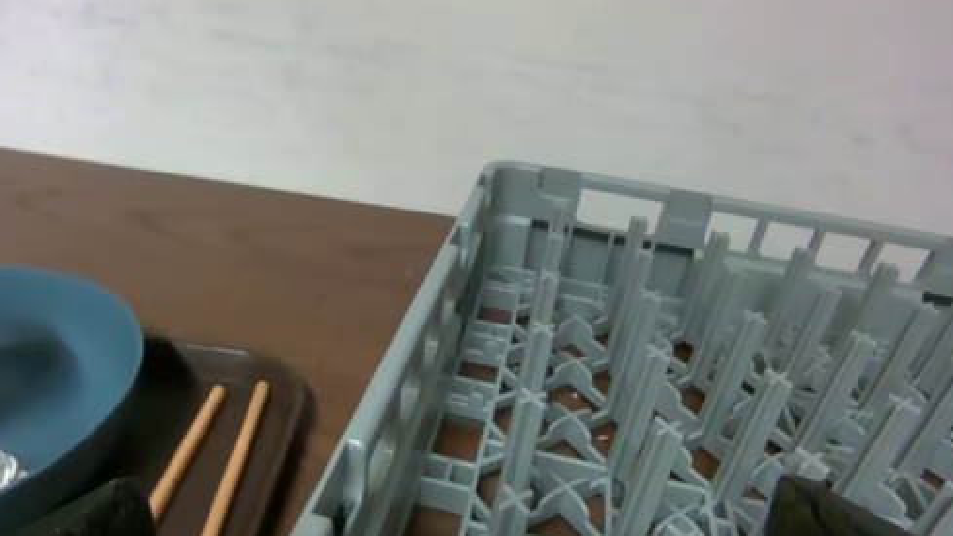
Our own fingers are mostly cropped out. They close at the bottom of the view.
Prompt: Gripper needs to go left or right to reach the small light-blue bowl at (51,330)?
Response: My answer: left.

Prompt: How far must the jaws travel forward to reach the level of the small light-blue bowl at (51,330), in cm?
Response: Approximately 24.9 centimetres.

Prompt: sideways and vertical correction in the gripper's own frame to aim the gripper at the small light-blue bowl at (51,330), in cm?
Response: The gripper should go 23.0 centimetres to the left and 9.6 centimetres down.

